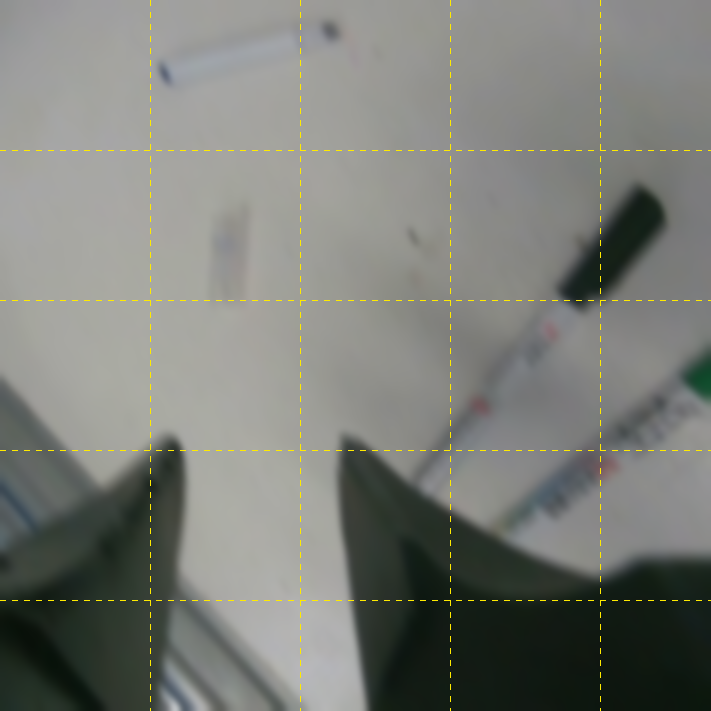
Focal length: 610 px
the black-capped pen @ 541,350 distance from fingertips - 11.9 cm
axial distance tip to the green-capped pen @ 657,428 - 3.1 cm
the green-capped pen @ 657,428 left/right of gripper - right
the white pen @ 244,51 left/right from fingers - 0.9 cm left
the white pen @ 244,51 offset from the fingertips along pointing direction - 19.6 cm
